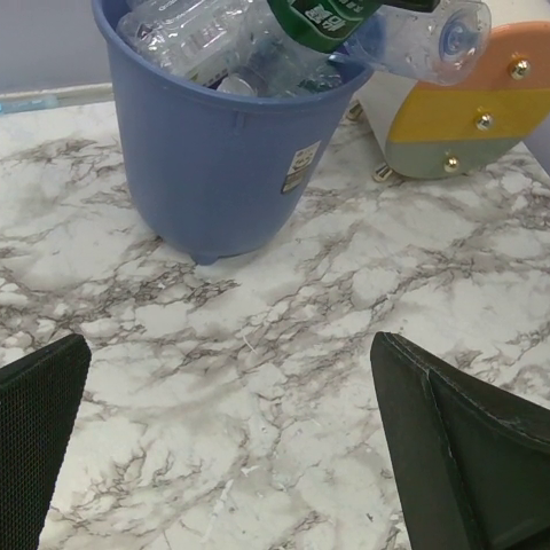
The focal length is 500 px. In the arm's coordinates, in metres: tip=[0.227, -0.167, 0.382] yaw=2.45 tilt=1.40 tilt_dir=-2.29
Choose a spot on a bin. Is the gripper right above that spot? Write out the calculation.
Bin: pixel (210, 160)
Going straight down, the gripper lands at: (181, 494)
Offset right in the image ≈ 0.002 m
Offset up in the image ≈ 0.238 m
Image right, in the arm's axes = (cos(yaw), sin(yaw)) = (cos(2.45), sin(2.45)) = (-0.770, 0.638)
Image up, in the arm's axes = (-sin(yaw), cos(yaw)) = (-0.638, -0.770)
Move = offset right × image right + offset up × image up = 0.002 × (-0.770, 0.638) + 0.238 × (-0.638, -0.770) = (-0.153, -0.182) m
New position = tip + move = (0.227, -0.167) + (-0.153, -0.182) = (0.074, -0.349) m
Distance to move = √((-0.153)² + (-0.182)²) = 0.238 m
Lined up (within 0.02 m)? 0.238 ≥ 0.02, so no
